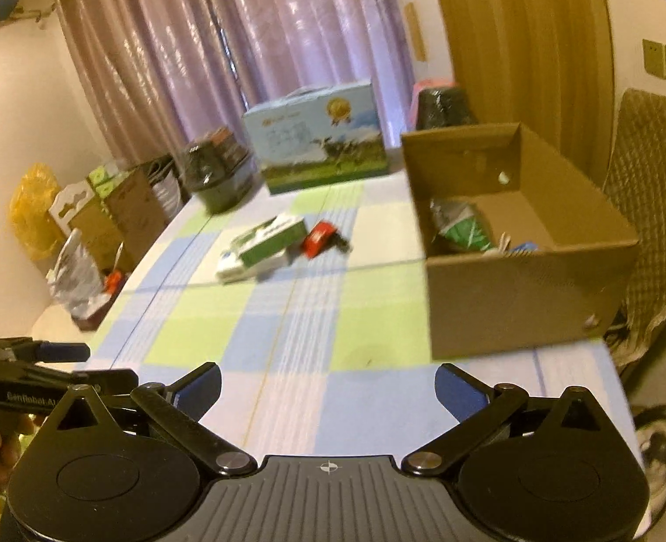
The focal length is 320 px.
Please give distance of the surface at x=571, y=76 from the surface at x=259, y=23. Report lengths in centimetres. Round it. Answer in JSON.

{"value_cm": 134}

Please give distance of the surface at x=567, y=127 from the surface at x=481, y=497. Report lengths in centimetres. Round it. Answer in JSON.

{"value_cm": 98}

Please give distance of the surface at x=202, y=376 from the surface at x=382, y=16. Report lengths in centimetres. Round it. Answer in JSON.

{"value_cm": 159}

For the surface at x=259, y=23 and the surface at x=481, y=497, how much farther from the camera is the first in centimetres? Round it. Answer in JSON.

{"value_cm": 117}

Along the viewing direction, how far away is the surface at x=463, y=198 in centimetres? Round it. Answer in JSON.

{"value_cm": 54}

